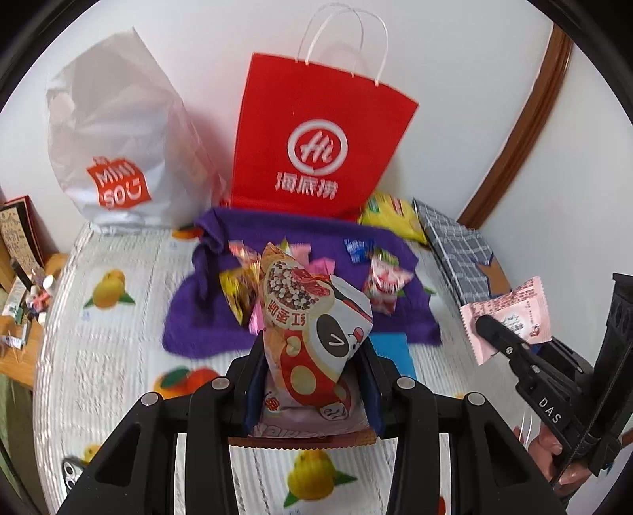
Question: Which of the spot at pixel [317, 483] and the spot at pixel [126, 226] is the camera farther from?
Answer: The spot at pixel [126, 226] is more distant.

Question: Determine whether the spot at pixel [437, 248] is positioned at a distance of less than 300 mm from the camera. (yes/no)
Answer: No.

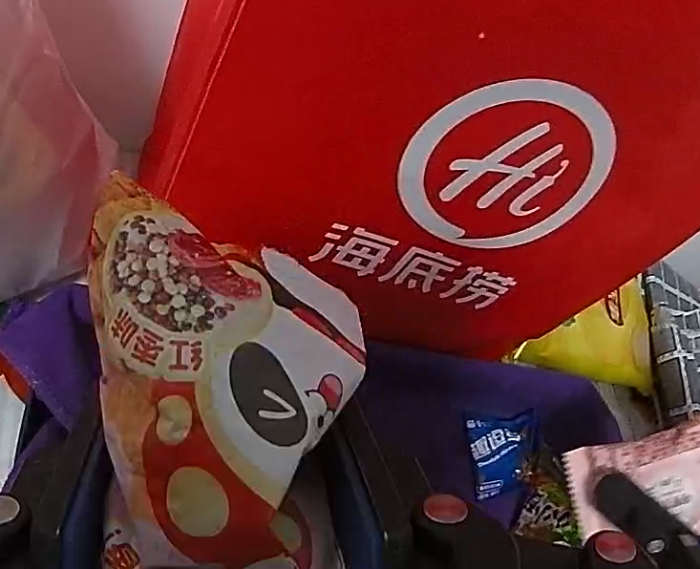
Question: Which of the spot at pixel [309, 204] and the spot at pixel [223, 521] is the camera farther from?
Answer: The spot at pixel [309, 204] is more distant.

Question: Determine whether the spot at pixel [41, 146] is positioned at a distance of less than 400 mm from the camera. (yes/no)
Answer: Yes.

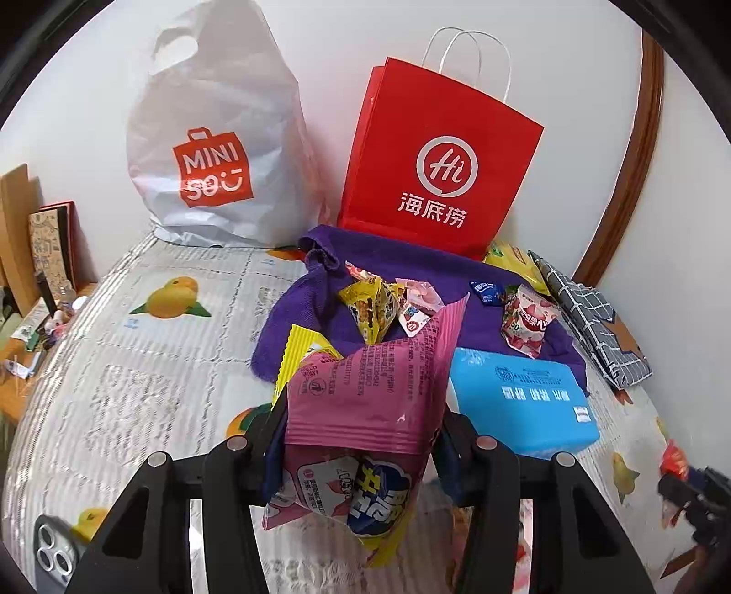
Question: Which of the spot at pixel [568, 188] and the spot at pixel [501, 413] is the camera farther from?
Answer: The spot at pixel [568, 188] is more distant.

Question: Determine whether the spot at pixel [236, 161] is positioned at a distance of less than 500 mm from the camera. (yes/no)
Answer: Yes.

